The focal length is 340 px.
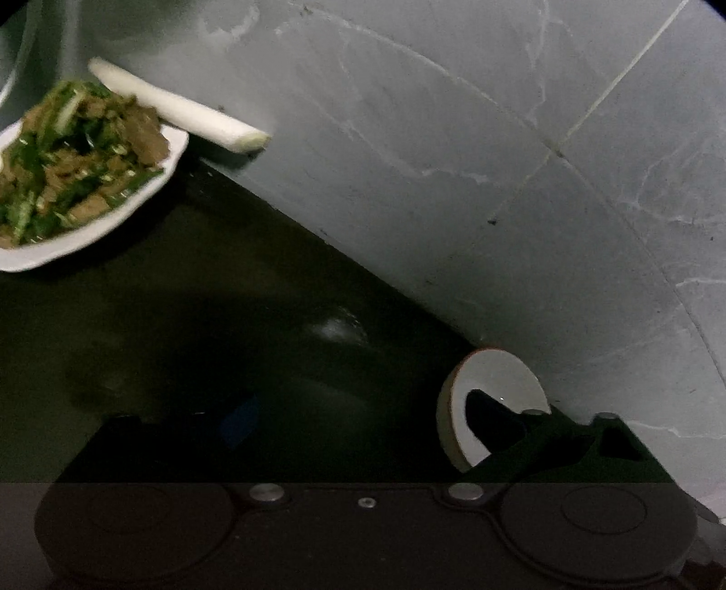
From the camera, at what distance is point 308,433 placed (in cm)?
17.5

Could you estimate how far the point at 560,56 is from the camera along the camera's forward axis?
9.7cm

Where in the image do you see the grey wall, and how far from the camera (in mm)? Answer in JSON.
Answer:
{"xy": [453, 159], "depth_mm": 161}

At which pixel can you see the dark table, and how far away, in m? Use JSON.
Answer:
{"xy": [181, 326], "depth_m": 0.172}

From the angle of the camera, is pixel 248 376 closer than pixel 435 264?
Yes

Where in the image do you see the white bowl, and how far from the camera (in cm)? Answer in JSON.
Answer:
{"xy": [490, 377], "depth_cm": 20.6}

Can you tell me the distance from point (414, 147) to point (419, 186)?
0.95 inches

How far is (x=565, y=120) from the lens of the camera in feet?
0.388

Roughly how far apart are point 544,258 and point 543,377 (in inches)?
4.45

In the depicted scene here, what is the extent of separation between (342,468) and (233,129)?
0.716 feet

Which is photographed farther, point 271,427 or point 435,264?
point 435,264

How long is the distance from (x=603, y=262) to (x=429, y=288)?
0.120 meters

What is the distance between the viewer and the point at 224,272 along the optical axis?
0.647 ft

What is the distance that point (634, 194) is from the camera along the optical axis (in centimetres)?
12.2

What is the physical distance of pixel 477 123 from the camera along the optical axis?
141 mm

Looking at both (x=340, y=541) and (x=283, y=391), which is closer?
(x=340, y=541)

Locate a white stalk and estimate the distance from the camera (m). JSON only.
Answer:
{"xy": [181, 111], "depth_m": 0.176}

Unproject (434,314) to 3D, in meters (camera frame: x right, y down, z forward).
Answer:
(0.051, 0.001, 0.249)

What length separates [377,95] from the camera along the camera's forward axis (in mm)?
151

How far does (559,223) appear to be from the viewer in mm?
157

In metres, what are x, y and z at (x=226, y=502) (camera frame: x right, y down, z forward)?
(-0.026, 0.035, 0.052)
